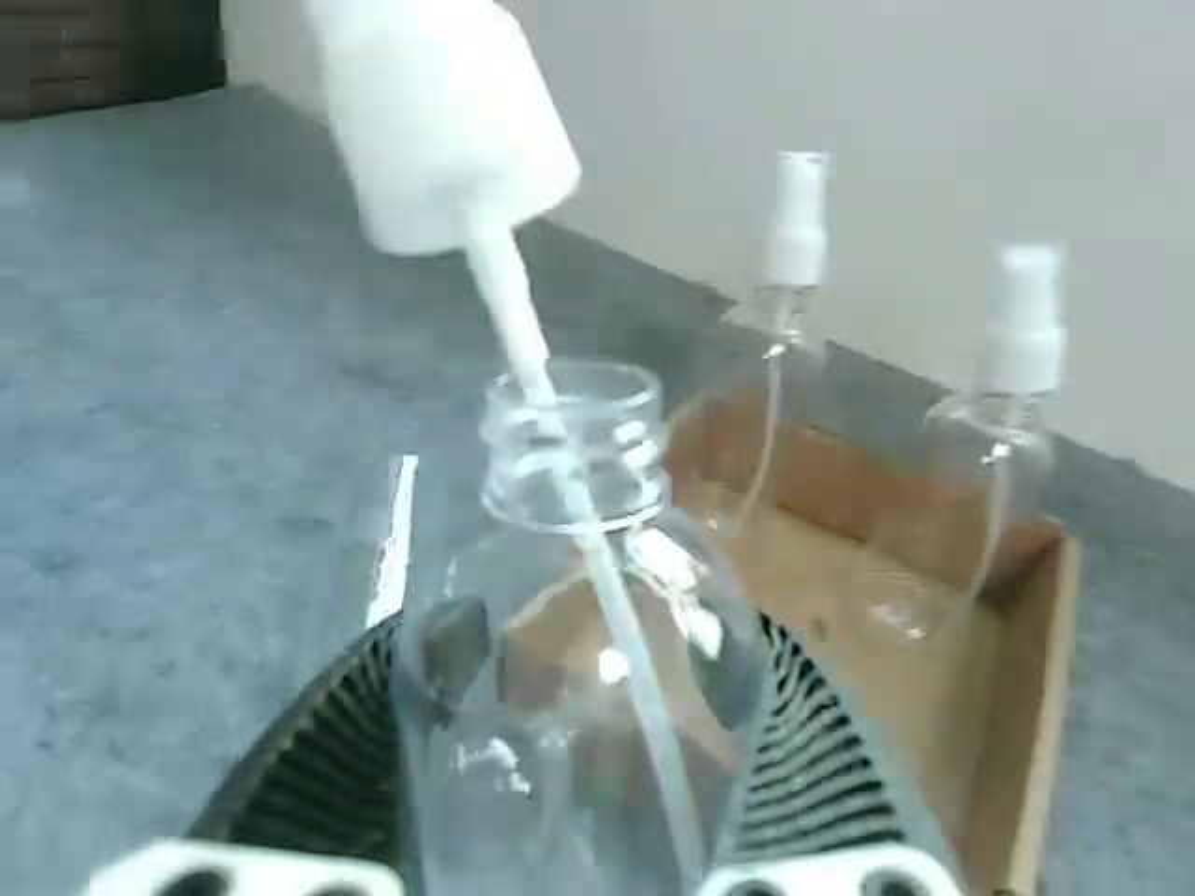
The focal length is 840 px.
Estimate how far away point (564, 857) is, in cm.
9.1
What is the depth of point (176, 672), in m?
0.26
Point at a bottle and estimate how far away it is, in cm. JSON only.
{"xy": [546, 794], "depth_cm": 9.1}
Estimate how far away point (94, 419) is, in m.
0.35
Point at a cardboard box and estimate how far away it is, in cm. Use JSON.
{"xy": [968, 708], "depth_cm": 28.9}
